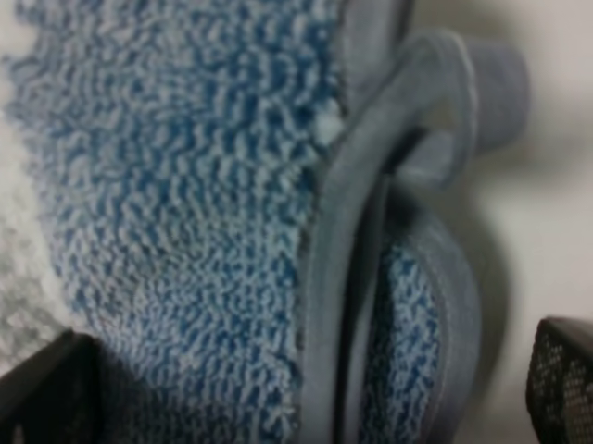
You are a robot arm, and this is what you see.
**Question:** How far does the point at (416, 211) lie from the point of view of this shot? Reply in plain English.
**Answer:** Its depth is about 10.4 cm.

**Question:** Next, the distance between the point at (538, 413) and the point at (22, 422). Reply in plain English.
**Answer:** I get 9.7 cm.

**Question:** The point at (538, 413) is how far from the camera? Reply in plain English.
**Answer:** Maybe 11.6 cm.

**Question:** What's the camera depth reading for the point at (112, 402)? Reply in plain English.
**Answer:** Somewhere near 11.0 cm.

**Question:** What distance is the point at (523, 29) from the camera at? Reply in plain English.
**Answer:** 10.1 cm from the camera.

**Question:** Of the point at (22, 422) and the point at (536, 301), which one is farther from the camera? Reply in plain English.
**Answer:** The point at (536, 301), it's more distant.

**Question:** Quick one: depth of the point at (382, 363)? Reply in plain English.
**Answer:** 10.6 cm.

